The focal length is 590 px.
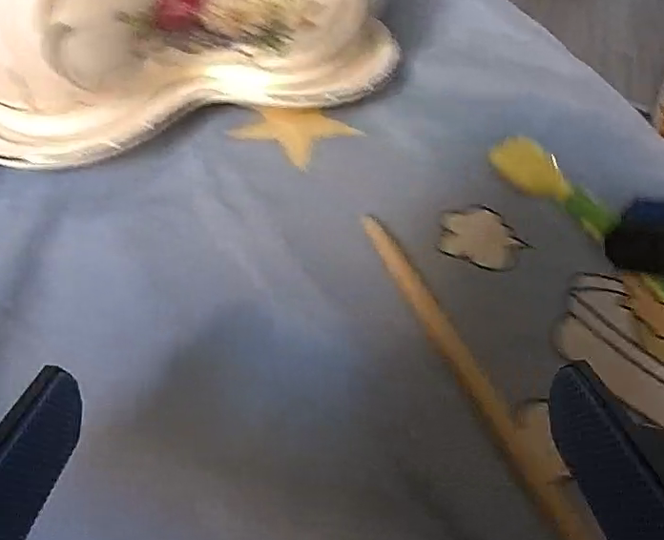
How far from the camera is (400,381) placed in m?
0.166

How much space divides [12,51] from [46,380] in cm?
11.1

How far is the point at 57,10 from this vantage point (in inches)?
5.63

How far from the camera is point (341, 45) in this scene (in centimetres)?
20.8

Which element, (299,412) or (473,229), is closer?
(299,412)

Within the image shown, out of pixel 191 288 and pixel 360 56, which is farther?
pixel 360 56

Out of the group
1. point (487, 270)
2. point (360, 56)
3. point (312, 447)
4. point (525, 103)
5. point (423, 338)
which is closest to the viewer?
point (312, 447)

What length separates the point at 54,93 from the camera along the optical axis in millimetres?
170

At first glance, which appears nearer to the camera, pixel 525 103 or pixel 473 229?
pixel 473 229

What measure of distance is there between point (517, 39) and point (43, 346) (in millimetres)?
284

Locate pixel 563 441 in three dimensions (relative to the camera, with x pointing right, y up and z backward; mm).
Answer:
(46, -35, -108)

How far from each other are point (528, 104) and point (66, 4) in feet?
0.688

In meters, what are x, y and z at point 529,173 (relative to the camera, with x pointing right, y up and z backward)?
(0.082, 0.039, -0.230)

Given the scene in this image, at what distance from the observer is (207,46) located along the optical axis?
0.632 ft

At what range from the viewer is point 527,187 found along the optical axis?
225 mm

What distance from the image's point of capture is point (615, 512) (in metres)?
0.084

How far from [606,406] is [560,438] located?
0.018 metres

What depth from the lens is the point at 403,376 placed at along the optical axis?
0.548ft

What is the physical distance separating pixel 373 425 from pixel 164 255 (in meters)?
0.085

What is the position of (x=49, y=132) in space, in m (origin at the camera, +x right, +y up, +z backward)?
(-0.099, 0.047, -0.184)

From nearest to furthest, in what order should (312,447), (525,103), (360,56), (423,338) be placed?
1. (312,447)
2. (423,338)
3. (360,56)
4. (525,103)

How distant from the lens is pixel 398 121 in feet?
0.804

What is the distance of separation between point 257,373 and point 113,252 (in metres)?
0.064
